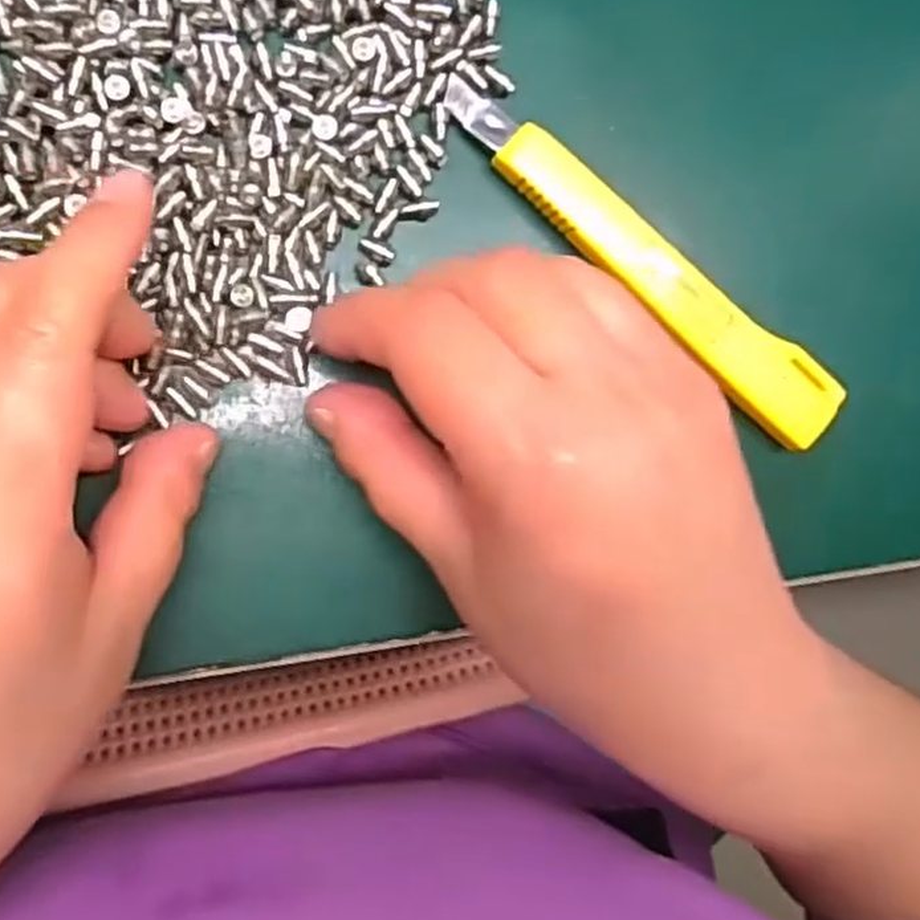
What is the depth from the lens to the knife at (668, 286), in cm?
24.7
